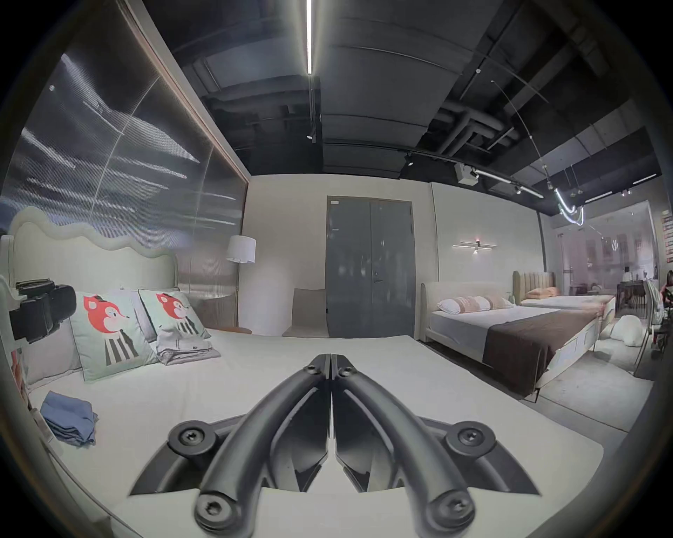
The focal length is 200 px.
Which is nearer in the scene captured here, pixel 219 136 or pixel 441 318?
pixel 219 136

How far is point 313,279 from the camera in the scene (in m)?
2.970

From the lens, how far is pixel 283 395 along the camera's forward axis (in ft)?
0.227

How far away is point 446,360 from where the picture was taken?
2.843 feet

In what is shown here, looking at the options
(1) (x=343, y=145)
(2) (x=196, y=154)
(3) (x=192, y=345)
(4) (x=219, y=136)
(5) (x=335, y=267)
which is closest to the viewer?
(3) (x=192, y=345)

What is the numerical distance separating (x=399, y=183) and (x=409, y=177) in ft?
0.869

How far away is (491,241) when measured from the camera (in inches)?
124.14

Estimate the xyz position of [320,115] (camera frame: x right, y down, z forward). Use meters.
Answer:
(-0.179, -1.771, 1.831)

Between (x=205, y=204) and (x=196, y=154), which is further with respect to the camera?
(x=205, y=204)

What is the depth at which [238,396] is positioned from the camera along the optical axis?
53.1 cm

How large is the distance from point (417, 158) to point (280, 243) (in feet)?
9.838

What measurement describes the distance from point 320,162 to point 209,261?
2.415 metres

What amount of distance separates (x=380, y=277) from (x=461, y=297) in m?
1.313

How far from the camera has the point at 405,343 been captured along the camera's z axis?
4.049 feet

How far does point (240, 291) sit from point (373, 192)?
2.683 meters

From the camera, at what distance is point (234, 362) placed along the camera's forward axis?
31.86 inches

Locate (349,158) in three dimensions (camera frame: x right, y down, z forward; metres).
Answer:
(0.204, -1.698, 2.724)

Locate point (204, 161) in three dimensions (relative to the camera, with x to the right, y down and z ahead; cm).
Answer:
(-151.3, -124.5, 173.7)

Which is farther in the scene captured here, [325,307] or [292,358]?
[325,307]

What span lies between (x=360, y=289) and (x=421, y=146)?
294.6cm

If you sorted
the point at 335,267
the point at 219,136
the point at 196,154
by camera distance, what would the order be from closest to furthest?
the point at 196,154, the point at 219,136, the point at 335,267

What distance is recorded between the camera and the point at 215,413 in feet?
1.343

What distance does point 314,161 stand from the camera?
123.52 inches
